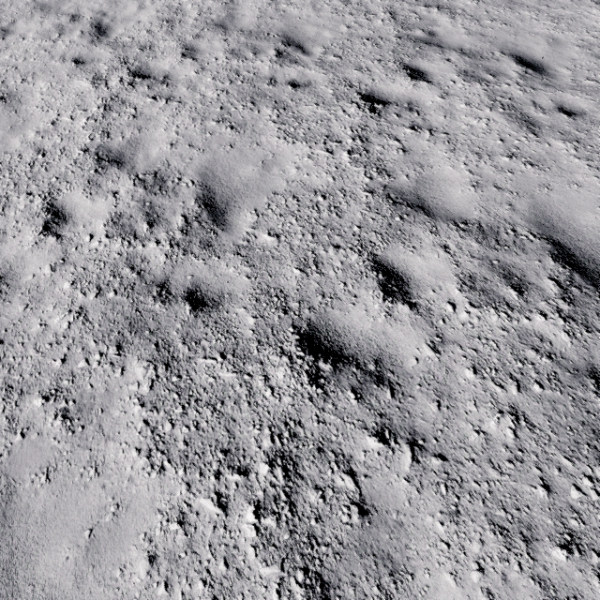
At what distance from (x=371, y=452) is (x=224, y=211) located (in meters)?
3.03

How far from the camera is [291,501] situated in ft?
7.18

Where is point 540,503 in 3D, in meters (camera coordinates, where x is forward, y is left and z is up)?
(2.13, -1.71, -1.45)

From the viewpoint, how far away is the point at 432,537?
6.74 feet

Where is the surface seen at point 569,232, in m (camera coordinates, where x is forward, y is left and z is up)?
(3.34, -3.00, 0.76)

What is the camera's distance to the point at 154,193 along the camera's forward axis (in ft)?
12.7

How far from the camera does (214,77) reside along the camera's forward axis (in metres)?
5.14

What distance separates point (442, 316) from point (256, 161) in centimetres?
308

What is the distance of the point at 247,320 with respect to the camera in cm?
296

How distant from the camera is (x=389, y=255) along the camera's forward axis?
3.29 meters

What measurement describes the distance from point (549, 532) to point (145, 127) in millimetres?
6327

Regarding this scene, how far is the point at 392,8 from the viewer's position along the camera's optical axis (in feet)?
20.4

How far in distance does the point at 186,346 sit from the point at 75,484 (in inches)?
50.4

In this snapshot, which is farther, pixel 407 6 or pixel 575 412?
pixel 407 6

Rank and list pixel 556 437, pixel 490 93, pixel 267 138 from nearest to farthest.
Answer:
pixel 556 437 < pixel 267 138 < pixel 490 93

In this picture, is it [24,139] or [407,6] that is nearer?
[24,139]

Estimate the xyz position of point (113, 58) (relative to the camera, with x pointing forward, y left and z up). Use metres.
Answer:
(5.57, 3.46, 4.48)

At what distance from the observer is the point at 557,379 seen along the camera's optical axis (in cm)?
258

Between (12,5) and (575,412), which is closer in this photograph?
(575,412)

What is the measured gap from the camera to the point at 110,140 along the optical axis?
14.5ft

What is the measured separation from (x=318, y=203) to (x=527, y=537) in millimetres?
3507

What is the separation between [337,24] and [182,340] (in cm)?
688

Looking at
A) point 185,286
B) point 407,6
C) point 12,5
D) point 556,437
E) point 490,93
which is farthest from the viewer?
point 12,5
